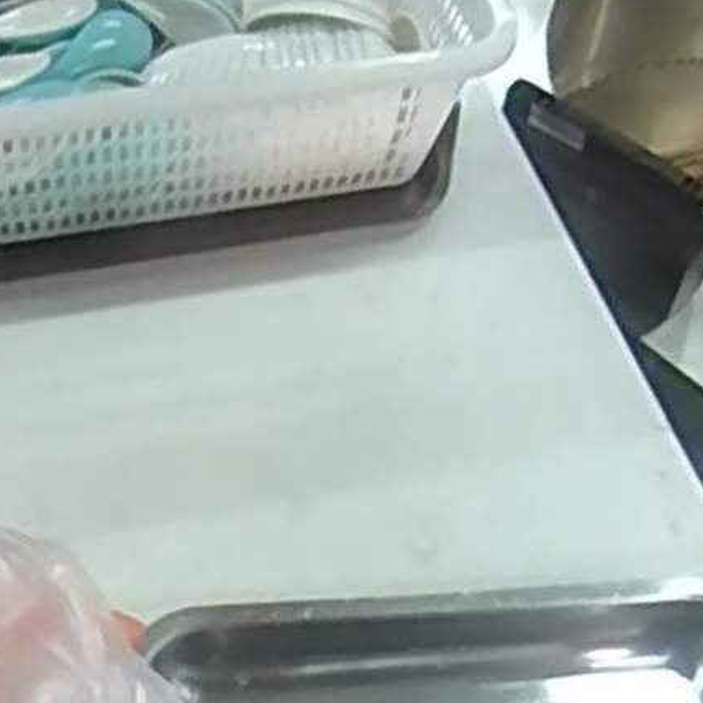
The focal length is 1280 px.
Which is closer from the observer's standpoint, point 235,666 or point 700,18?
point 235,666

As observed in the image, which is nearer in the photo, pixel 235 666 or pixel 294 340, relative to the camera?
pixel 235 666

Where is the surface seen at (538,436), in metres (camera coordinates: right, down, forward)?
(0.104, 0.048, 0.732)

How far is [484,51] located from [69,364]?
11.64 inches

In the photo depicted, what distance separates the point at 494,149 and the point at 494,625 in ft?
1.23

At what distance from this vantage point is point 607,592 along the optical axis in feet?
2.08

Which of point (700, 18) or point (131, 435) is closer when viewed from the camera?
point (131, 435)

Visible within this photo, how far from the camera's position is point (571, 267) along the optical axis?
2.656ft

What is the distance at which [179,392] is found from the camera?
0.74 meters

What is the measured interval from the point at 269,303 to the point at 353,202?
0.10 meters

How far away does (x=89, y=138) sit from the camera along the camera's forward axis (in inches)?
27.50

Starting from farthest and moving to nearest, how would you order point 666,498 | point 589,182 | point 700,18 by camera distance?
point 700,18, point 589,182, point 666,498

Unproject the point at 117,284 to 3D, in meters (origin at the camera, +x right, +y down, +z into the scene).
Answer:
(-0.145, -0.042, 0.780)

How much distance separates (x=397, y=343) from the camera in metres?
0.76

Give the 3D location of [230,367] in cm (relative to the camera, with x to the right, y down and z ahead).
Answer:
(-7.2, 1.0, 74.8)

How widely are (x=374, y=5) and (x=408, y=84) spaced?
87 millimetres

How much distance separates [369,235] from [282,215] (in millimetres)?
57

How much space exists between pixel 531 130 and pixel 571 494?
0.34 m

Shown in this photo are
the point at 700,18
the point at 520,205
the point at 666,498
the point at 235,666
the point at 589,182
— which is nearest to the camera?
the point at 235,666

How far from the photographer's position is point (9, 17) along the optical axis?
0.79 metres

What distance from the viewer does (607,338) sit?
0.78 metres

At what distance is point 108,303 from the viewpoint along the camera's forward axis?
771 mm

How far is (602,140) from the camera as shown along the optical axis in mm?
925
